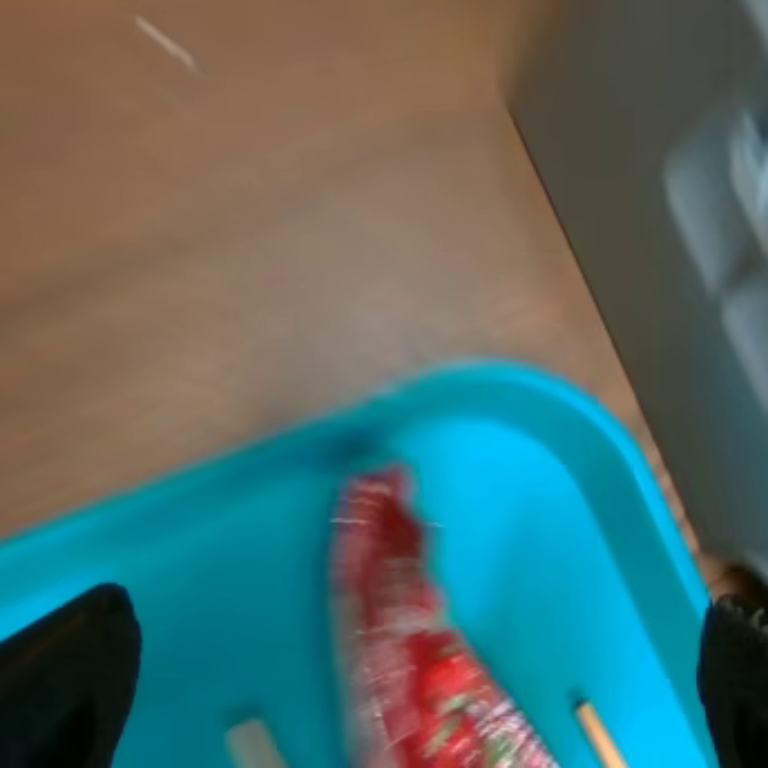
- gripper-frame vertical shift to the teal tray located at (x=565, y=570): 7cm down
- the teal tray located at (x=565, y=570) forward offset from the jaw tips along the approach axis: 9cm
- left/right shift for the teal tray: 4cm right
